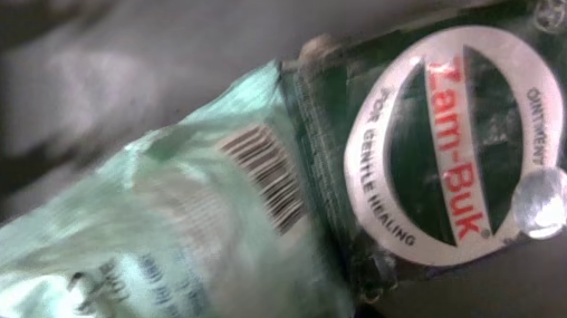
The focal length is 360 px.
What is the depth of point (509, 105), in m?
0.086
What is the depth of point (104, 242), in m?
0.065
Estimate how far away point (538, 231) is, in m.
0.094
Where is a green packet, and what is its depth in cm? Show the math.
Pixel: (431, 108)
Endpoints: (420, 21), (482, 257)
Apparent size = sqrt((482 - 420)**2 + (257 - 21)**2) = 244 px
Real size ~ 6.1 cm
Distance = focal length * real size / apparent size = 360 * 6.1 / 244 = 9.0 cm
